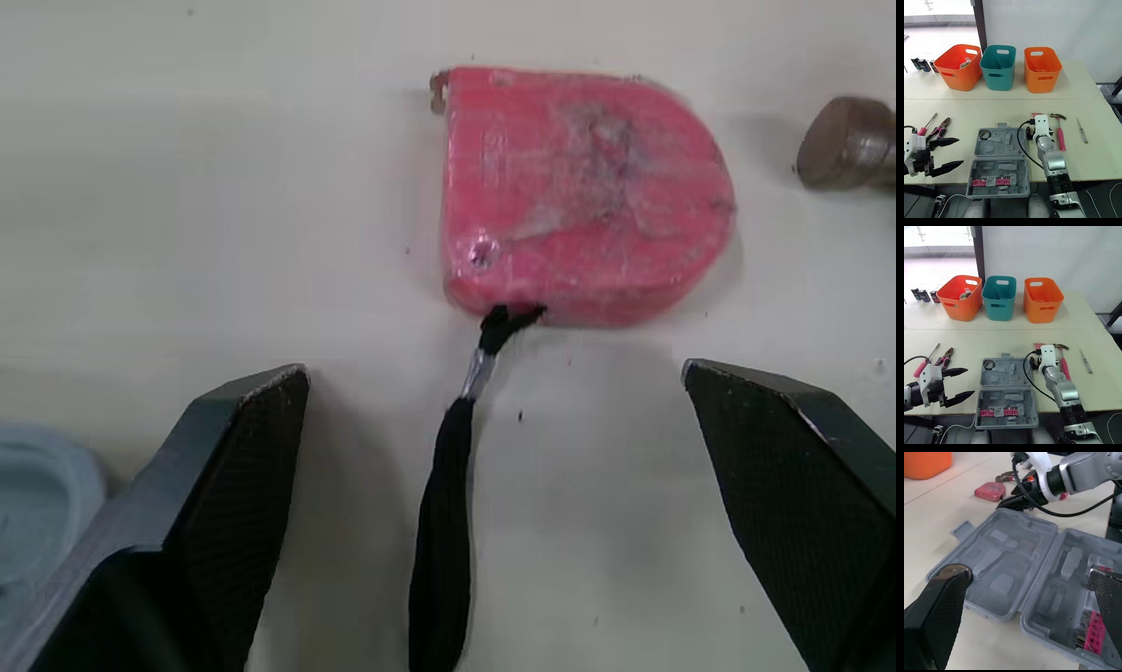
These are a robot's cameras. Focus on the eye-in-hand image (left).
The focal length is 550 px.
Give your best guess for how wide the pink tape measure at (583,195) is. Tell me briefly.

5.7 centimetres wide.

